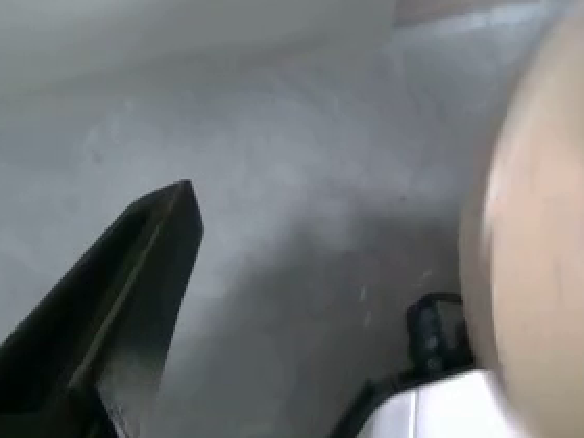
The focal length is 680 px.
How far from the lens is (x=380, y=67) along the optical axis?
2.177 ft

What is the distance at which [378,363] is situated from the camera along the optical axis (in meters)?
0.689

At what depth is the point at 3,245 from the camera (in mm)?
691

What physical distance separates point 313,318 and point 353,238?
0.089 m

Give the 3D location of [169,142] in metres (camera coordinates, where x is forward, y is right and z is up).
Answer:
(0.678, -0.112, 0.072)

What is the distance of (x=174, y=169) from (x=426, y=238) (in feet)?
0.833

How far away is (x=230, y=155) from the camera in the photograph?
67.8 cm

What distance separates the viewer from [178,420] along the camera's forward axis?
0.703m

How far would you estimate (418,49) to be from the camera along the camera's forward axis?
0.660 metres

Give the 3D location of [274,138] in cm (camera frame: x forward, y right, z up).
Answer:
(67.5, -1.4, 7.8)

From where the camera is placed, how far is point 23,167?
685 mm

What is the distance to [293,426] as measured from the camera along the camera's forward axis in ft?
2.293

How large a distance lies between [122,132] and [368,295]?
28.2 centimetres

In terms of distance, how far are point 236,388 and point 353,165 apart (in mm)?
251

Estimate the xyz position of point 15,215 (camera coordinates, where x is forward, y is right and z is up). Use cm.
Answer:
(69.1, -25.4, 0.3)

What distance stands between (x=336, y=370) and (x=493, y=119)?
0.298 m

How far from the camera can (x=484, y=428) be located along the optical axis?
44.0 centimetres
